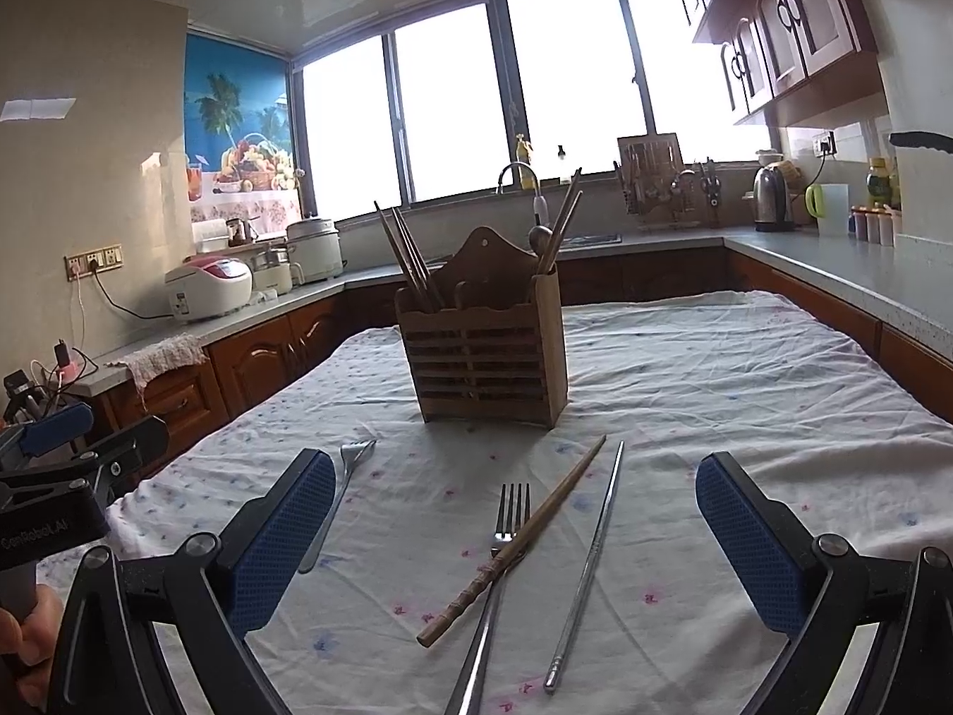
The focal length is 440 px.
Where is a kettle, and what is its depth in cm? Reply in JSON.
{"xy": [772, 197], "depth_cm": 124.4}
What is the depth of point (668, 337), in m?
0.569
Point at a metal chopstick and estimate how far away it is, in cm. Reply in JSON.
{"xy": [552, 677], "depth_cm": 14.6}
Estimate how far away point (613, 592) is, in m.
0.193
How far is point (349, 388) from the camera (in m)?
0.569
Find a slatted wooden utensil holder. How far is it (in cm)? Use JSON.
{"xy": [489, 356], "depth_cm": 39.4}
